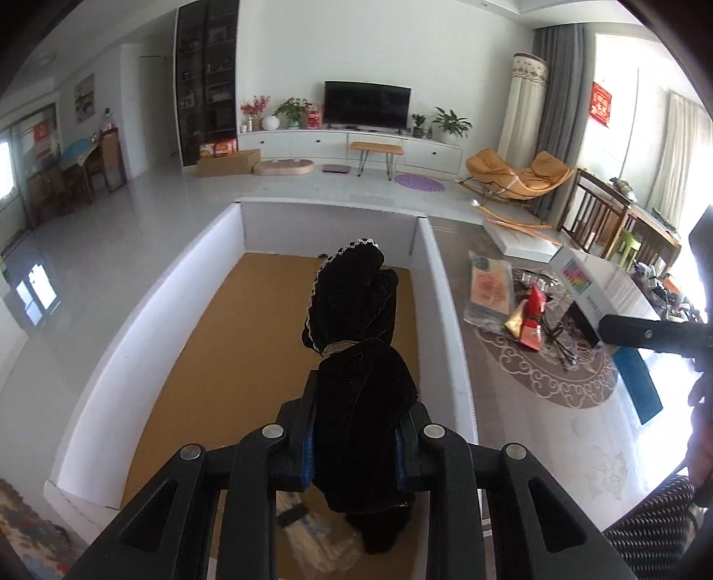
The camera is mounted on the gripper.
> Has the white box @ column 439, row 285 got more than 0.5m of space between it and the camera? Reply YES or NO.
NO
> Has the black velvet pouch @ column 356, row 352 got more than 0.19m of space between it and the camera? Reply YES or NO.
NO
> Has the surface at column 362, row 99 got more than 1m of space between it and the camera? Reply YES or NO.
YES
> Has the surface at column 262, row 127 got more than 1.1m of space between it and the camera? Reply YES or NO.
YES
> Has the surface at column 409, row 142 got more than 1m of space between it and the camera? Reply YES or NO.
YES
